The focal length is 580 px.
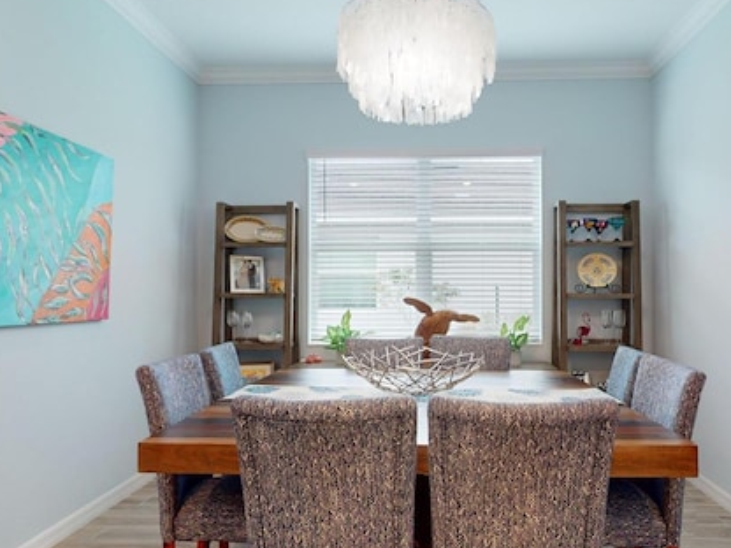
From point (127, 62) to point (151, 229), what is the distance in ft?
3.14

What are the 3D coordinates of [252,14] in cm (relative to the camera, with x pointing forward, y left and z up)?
(344, 64, 149)

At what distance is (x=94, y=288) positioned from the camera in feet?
9.92

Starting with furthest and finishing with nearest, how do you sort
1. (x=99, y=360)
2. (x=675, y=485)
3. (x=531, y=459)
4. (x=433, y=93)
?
(x=99, y=360)
(x=433, y=93)
(x=675, y=485)
(x=531, y=459)

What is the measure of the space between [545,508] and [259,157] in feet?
11.5

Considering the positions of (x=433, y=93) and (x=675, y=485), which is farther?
(x=433, y=93)

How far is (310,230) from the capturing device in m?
4.31

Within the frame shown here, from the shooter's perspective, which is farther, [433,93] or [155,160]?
[155,160]

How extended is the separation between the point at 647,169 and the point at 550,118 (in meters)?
0.77

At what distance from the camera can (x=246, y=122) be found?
4337mm

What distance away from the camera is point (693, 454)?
58.9 inches

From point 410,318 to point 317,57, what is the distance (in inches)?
75.6

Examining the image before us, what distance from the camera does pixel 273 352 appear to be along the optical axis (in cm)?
422

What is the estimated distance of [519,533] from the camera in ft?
4.38

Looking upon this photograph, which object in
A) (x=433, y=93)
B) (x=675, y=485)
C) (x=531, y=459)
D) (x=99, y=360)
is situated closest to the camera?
(x=531, y=459)

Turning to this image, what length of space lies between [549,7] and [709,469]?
2780 mm

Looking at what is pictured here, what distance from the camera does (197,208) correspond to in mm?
4368

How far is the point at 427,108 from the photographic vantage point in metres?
2.32

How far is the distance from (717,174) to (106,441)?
143 inches

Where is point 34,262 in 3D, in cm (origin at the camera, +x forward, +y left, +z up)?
(260, 140, 5)

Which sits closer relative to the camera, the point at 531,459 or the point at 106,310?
the point at 531,459

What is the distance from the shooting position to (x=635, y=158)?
3993mm

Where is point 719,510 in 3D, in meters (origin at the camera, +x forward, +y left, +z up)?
(2.92, -1.88, -1.26)
